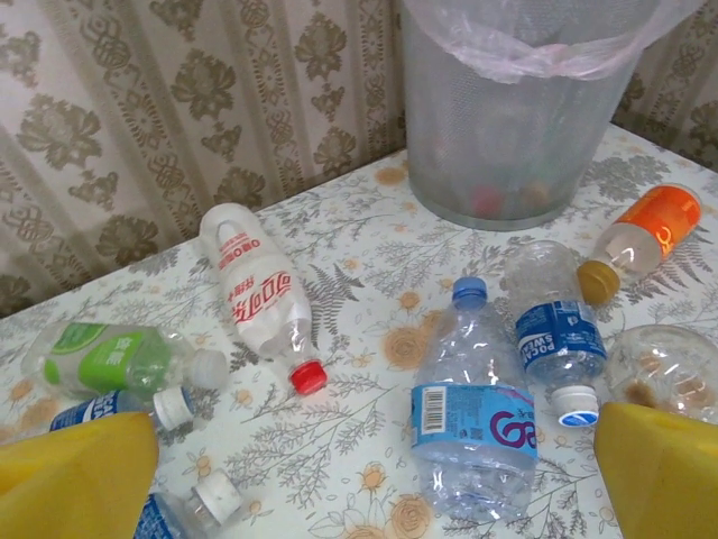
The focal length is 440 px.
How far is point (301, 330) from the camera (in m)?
0.389
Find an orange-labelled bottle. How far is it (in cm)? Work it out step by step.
Pixel: (642, 238)
Edge pixels: (615, 221), (658, 264)
Size in pixels = sqrt((658 - 615)^2 + (264 - 221)^2) = 61 px
True size ≈ 5.6 cm
Depth = focal length * true size / size in pixels = 440 * 5.6 / 61 = 40.4 cm
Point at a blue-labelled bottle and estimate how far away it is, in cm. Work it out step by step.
Pixel: (472, 403)
Edge pixels: (412, 399), (532, 399)
Size in pixels = 532 - 412 = 120 px
True size ≈ 8.9 cm
Depth = focal length * true size / size in pixels = 440 * 8.9 / 120 = 32.6 cm
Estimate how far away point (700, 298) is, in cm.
42.5
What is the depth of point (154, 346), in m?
0.373
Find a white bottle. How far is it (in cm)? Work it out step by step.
Pixel: (260, 283)
Edge pixels: (231, 312), (301, 283)
Size in pixels = sqrt((301 - 231)^2 + (312 - 283)^2) = 76 px
True size ≈ 7.1 cm
Depth = focal length * true size / size in pixels = 440 * 7.1 / 76 = 41.1 cm
